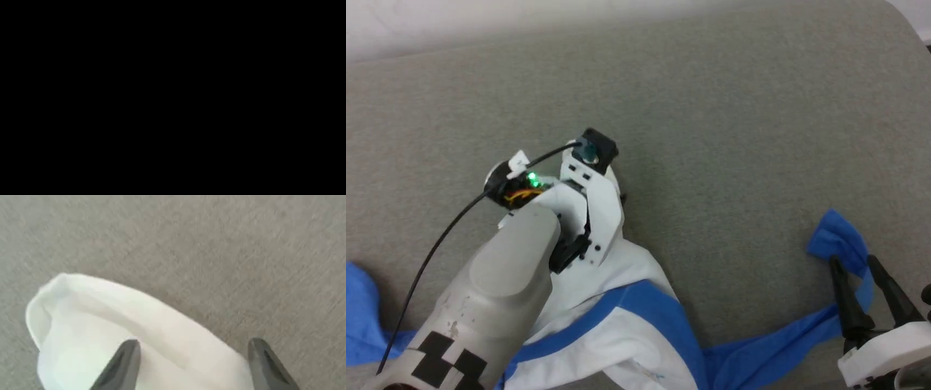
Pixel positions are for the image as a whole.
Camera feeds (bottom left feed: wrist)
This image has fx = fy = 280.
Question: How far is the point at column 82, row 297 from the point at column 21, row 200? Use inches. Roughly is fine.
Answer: About 5 inches.

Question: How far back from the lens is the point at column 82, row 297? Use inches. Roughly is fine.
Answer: About 6 inches.

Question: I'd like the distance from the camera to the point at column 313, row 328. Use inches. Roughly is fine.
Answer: About 6 inches.

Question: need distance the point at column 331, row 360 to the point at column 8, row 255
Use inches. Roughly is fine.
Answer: About 8 inches.

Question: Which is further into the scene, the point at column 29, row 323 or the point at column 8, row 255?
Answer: The point at column 8, row 255.

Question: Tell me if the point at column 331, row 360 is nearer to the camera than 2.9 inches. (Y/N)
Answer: N.

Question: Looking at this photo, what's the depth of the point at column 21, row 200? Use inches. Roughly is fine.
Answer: About 8 inches.

